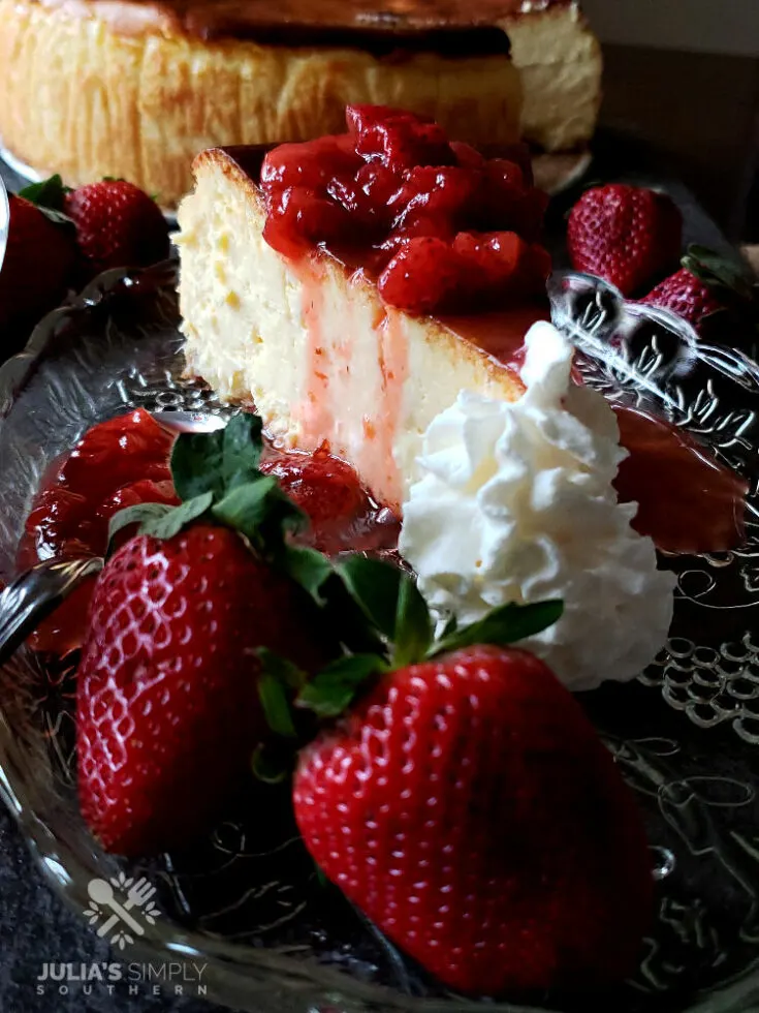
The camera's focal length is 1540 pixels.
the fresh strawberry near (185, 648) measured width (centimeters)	2.7
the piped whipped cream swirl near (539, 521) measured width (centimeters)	4.3
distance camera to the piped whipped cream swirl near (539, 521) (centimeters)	20.8
